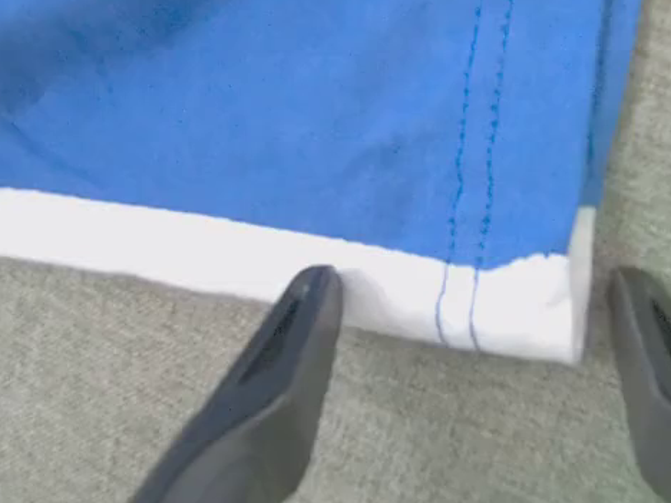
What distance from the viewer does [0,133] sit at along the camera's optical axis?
0.433 ft

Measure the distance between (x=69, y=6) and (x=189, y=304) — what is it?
0.051 meters

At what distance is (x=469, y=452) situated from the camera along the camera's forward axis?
0.106 meters

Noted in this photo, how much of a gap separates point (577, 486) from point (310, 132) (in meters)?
0.065

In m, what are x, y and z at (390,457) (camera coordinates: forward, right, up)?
(0.111, 0.009, -0.031)

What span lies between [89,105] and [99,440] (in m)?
0.057

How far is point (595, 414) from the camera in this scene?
9.8 cm

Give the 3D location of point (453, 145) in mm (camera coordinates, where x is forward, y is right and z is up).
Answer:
(99, 17, 15)

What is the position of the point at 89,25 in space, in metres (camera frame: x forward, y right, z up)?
(0.119, -0.039, 0.036)

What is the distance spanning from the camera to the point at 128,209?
0.407 ft

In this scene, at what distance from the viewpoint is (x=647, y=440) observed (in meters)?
0.079

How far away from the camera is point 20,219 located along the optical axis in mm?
133

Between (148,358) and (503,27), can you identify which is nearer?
(503,27)

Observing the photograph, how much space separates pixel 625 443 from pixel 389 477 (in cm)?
3.6

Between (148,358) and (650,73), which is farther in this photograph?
(148,358)

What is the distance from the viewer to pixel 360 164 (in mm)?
106

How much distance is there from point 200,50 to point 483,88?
0.155 ft

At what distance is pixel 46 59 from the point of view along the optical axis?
124 millimetres

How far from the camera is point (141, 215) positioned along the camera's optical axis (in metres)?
0.123

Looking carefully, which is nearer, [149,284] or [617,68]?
[617,68]
